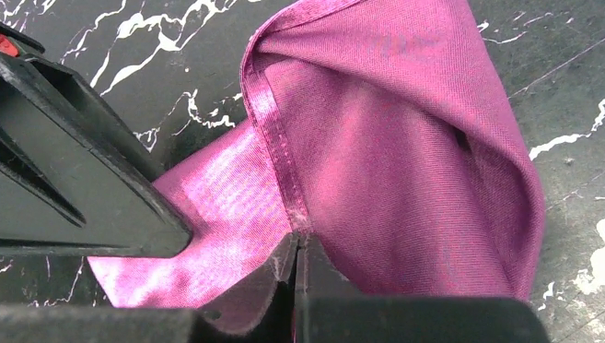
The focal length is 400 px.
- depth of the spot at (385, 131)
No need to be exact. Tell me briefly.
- Depth: 0.13 meters.
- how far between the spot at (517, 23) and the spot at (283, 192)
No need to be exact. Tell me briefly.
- About 0.10 meters, straight-line.
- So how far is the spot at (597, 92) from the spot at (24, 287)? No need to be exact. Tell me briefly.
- Close to 0.30 meters.
